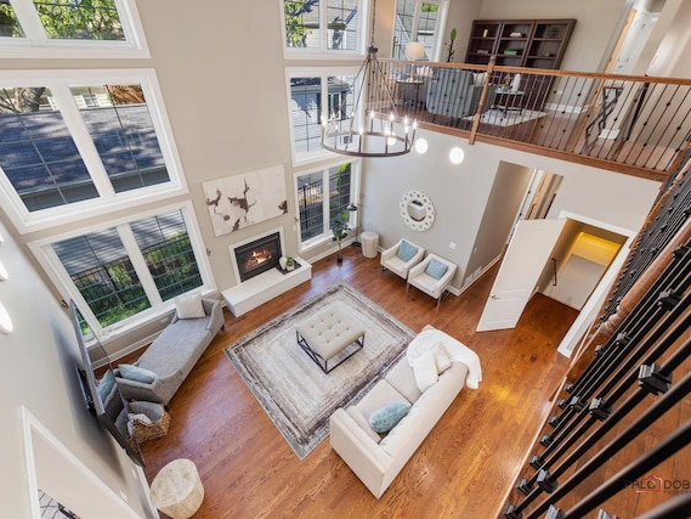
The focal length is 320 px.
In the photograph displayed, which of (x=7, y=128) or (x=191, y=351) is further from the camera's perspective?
(x=191, y=351)

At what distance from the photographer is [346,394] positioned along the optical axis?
4.43m

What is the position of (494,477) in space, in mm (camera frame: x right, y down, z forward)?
(1689, 2453, 3590)

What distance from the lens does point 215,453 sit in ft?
12.4

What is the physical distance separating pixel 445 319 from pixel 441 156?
9.24ft

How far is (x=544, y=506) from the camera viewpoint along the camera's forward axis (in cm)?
108

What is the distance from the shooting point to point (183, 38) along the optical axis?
381 cm

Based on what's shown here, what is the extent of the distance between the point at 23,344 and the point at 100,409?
763 mm

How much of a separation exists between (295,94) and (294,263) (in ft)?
9.75

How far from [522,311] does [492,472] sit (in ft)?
9.75

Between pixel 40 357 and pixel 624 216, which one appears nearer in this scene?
pixel 40 357

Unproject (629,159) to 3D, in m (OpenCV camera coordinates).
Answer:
(3.56, -1.25, 3.94)

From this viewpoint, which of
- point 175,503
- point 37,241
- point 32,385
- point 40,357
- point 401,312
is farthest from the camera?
point 401,312

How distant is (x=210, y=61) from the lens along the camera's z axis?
13.4ft

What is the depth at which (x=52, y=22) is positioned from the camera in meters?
3.24

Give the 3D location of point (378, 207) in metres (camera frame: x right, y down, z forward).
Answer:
(0.71, -1.13, 6.92)

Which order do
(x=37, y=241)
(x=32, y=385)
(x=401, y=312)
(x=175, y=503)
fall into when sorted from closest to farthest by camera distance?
(x=32, y=385)
(x=175, y=503)
(x=37, y=241)
(x=401, y=312)

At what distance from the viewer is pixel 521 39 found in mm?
7249

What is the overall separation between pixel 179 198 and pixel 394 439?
4.11 m

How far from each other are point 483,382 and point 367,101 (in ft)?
17.5

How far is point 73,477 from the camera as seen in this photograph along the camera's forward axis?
2.05 metres

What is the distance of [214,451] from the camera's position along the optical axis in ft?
12.5

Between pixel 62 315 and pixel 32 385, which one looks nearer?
pixel 32 385
